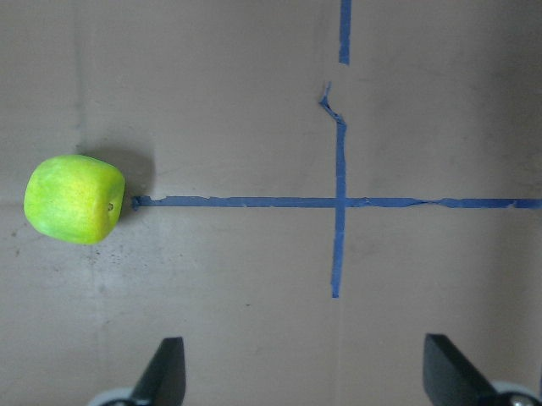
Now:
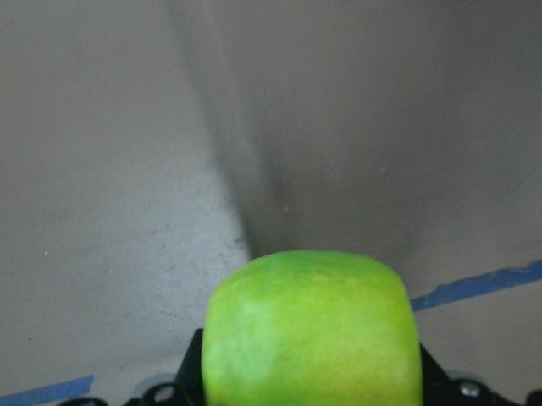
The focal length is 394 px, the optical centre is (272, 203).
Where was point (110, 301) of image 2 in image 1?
[4, 158]
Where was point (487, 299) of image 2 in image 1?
[187, 209]
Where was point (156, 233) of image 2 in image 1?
[38, 131]
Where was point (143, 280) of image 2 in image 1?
[24, 152]
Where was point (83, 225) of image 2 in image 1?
[3, 115]
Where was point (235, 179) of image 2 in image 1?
[84, 117]
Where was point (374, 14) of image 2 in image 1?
[163, 66]
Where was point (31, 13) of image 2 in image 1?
[12, 12]
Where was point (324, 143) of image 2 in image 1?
[129, 113]
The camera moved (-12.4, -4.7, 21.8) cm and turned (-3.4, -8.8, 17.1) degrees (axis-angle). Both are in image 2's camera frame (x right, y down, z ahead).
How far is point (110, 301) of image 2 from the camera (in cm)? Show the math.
Match in image 1: (4, 158)
Lens distortion: small
Corrected for the turn = (4, 158) rotated by (3.4, 8.8, -17.1) degrees = (79, 205)
Shift in y = 205 − 301 = -96 px
Pixels from centre = 205 − 203 = 2 px
Depth = (focal length × move down − pixels from centre × move ahead) ÷ shift = (394 × (-4.7) − 2 × 21.8) ÷ (-96) = (-1851.8 − 43.6) ÷ (-96) = -1895.4 ÷ (-96) = 19.7 cm
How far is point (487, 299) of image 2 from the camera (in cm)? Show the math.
Match in image 1: (187, 209)
Lens distortion: small
Corrected for the turn = (187, 209) rotated by (3.4, 8.8, -17.1) degrees = (250, 201)
Shift in x = 250 − 487 = -237 px
Pixels from centre = 250 − 272 = -22 px
Depth = (focal length × move right − pixels from centre × move ahead) ÷ shift = (394 × (-12.4) − (-22) × 21.8) ÷ (-237) = (-4885.6 − (-479.6)) ÷ (-237) = -4406 ÷ (-237) = 18.6 cm
